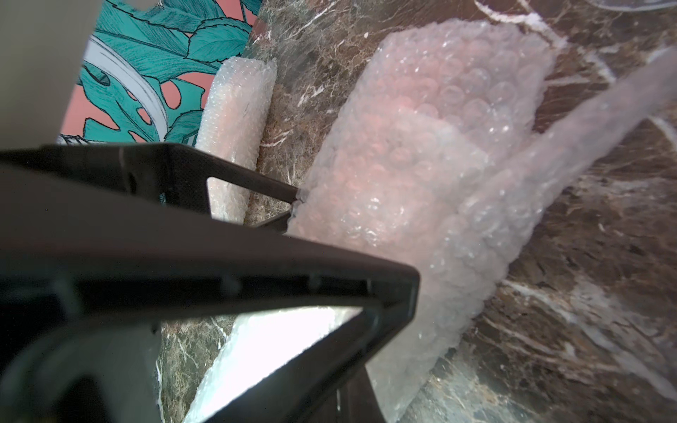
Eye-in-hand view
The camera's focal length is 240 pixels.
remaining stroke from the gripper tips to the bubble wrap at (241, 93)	10 in
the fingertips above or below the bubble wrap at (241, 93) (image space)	below
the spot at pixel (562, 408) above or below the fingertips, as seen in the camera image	below
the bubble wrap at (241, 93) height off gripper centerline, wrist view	up by 3 in
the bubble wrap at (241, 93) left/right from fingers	left by 5 in
